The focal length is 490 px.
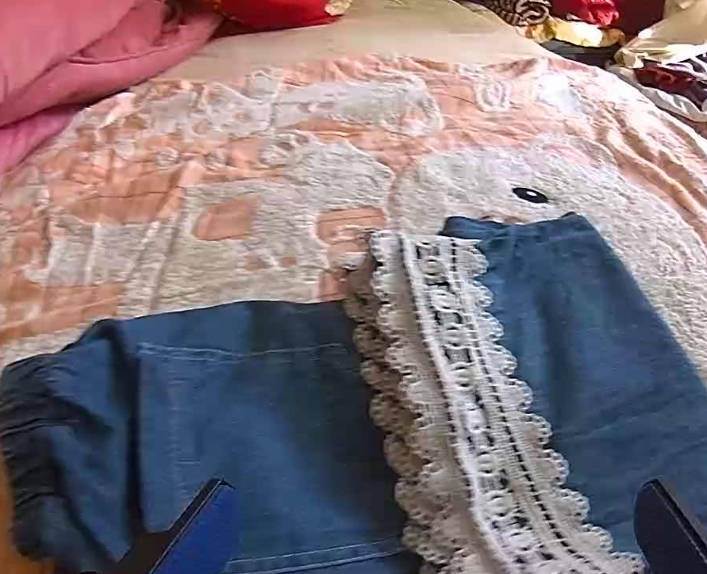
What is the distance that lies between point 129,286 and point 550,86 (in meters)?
0.608

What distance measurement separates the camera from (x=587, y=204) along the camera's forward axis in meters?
0.368

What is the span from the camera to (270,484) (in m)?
0.171

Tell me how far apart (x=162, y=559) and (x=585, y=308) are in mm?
250

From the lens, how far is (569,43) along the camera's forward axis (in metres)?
1.489

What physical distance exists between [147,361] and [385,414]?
0.102m

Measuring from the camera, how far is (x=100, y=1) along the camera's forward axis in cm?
58.9

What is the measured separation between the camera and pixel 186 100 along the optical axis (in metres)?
0.539

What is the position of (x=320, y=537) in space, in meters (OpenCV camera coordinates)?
(-0.015, 0.090, 0.161)

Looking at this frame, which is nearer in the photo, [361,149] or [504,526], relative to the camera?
[504,526]

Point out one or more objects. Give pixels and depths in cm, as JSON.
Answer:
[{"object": "bed", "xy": [594, 86], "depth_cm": 66.7}]

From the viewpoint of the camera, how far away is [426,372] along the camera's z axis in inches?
7.98

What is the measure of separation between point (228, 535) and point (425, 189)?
318mm

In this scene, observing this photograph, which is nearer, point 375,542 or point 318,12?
point 375,542

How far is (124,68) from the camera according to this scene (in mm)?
664

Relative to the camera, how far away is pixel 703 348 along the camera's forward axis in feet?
0.803

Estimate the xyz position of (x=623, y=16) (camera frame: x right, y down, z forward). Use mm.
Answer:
(940, -1067, 1429)

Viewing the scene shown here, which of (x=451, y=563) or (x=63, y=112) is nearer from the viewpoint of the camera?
(x=451, y=563)
